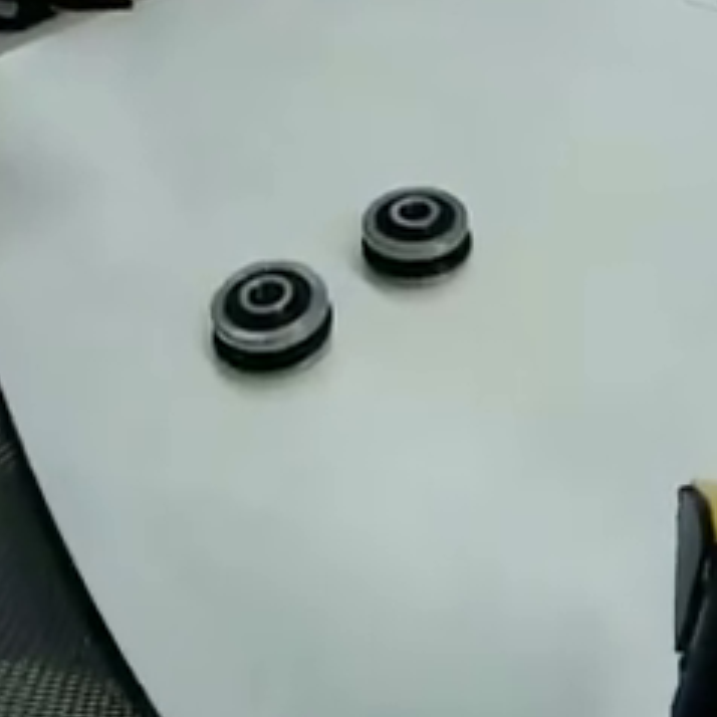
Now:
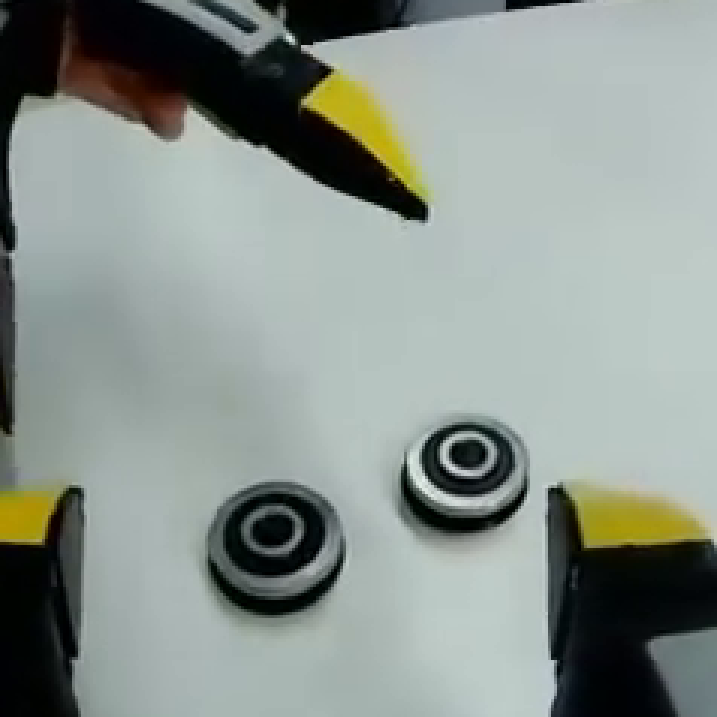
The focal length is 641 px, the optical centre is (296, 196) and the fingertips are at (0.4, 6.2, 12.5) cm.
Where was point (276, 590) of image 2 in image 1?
[277, 341]
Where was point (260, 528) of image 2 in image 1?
[255, 294]
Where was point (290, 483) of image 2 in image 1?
[273, 261]
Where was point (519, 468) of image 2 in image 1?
[459, 220]
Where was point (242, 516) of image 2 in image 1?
[238, 289]
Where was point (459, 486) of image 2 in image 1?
[410, 234]
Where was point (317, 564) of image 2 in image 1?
[309, 315]
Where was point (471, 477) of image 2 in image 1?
[419, 227]
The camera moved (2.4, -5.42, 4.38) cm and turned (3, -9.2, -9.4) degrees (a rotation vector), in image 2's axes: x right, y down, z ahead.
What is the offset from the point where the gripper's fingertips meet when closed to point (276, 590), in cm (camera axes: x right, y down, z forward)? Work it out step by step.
Same point in image 1: (277, 341)
Lens distortion: too large to triangulate
Depth by eye ≈ 15.7 cm
Right of the camera ≈ -0.6 cm
Down from the camera ≈ 11.2 cm
Offset = (right, down, depth) − fingertips = (-0.6, 11.2, 15.7) − (0.4, 6.2, 12.5) = (-1.0, 5.0, 3.2) cm
Between the fingers? no
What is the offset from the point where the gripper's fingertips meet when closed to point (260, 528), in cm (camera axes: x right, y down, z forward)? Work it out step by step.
Same point in image 1: (255, 294)
Lens distortion: too large to triangulate
Depth by eye ≈ 17.5 cm
Right of the camera ≈ -1.1 cm
Down from the camera ≈ 10.1 cm
Offset = (right, down, depth) − fingertips = (-1.1, 10.1, 17.5) − (0.4, 6.2, 12.5) = (-1.5, 3.9, 5.0) cm
Between the fingers? no
